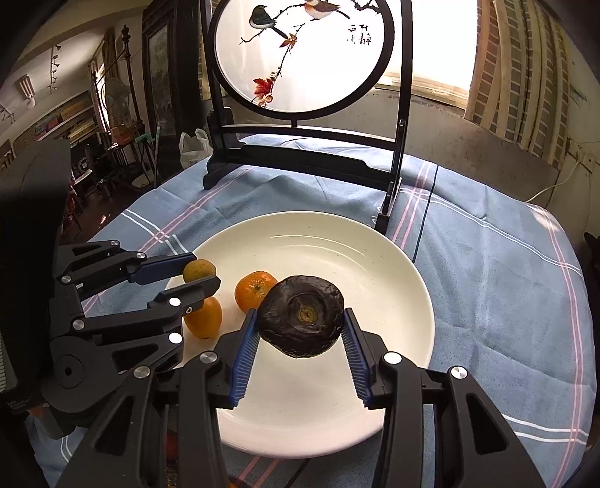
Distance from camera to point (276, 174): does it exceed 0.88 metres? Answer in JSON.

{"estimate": false}

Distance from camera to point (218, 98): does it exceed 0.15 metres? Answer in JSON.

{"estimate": true}

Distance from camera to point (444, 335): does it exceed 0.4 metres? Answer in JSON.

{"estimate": false}

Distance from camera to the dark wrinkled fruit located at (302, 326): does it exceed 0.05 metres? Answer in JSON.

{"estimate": true}

